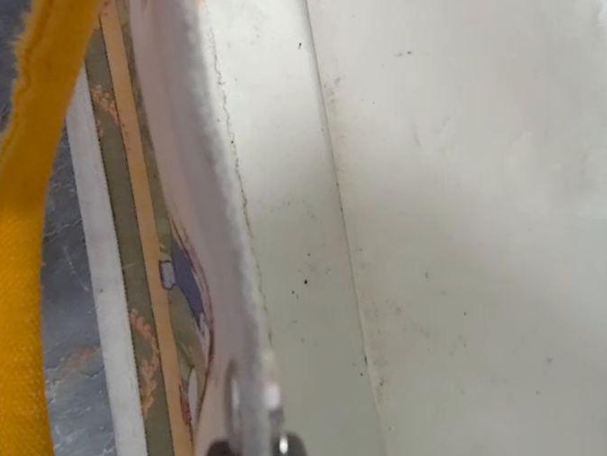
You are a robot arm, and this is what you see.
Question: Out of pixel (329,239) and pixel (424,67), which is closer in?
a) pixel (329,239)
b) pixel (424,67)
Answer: b

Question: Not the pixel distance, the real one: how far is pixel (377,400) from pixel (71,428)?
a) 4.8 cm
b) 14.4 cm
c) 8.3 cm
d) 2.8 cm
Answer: b

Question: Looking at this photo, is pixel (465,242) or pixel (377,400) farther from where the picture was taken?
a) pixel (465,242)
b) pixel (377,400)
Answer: b

